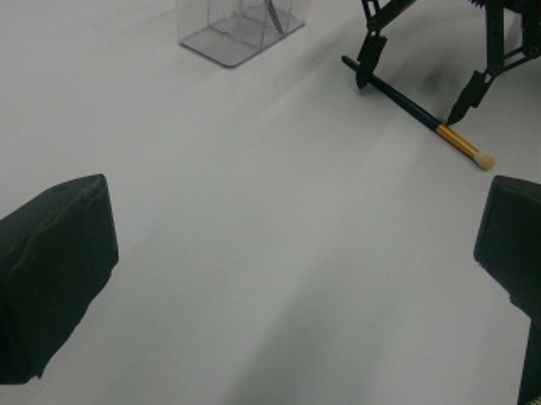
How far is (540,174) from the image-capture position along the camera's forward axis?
0.27m

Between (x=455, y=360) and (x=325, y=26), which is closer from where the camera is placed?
(x=455, y=360)

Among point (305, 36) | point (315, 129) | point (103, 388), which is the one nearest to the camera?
point (103, 388)

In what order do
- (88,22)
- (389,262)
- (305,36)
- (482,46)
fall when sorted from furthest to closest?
(482,46) → (305,36) → (88,22) → (389,262)

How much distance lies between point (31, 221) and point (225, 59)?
0.860 feet

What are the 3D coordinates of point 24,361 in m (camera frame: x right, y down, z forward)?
(-0.040, 0.026, 0.059)

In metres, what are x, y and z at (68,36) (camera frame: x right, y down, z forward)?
(-0.164, -0.135, 0.296)

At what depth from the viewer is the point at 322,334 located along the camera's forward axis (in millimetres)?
169

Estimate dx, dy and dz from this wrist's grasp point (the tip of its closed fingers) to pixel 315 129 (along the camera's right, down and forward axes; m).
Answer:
(0.027, -0.048, 0.157)

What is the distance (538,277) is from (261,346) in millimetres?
119

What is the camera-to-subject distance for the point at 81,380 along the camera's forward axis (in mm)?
144

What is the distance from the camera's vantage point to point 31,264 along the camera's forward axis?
0.06 meters

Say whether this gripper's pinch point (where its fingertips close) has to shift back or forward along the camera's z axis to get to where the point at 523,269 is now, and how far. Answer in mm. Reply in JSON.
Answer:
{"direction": "back", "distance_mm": 36}

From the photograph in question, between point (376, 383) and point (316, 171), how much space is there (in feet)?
0.42

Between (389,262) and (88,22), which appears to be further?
(88,22)

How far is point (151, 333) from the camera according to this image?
159mm

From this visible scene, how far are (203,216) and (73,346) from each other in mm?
86

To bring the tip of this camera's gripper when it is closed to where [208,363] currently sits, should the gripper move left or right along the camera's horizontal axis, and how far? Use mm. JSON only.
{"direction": "left", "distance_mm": 31}

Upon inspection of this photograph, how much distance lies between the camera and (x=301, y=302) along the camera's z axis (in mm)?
178

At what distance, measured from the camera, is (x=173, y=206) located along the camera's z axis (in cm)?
20.4

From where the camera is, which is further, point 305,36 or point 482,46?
point 482,46

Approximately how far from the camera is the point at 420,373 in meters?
0.16

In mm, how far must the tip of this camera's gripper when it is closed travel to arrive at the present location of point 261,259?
90

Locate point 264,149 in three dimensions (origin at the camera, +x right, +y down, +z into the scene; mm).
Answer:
(-4, -35, 244)

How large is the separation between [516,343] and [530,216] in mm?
149

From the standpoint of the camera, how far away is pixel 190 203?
0.21 m
